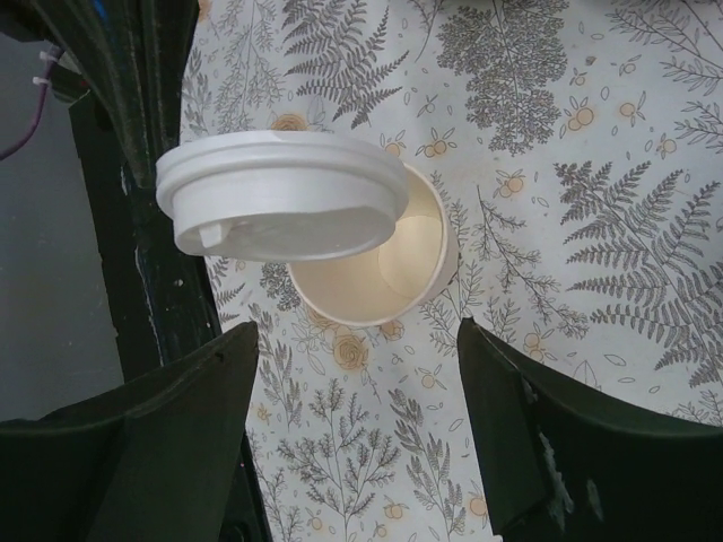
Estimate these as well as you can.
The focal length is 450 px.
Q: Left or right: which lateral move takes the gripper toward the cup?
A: Right.
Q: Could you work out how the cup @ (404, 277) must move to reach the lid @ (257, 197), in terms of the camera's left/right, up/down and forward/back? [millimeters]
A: Left by 60 mm / up by 22 mm / back by 208 mm.
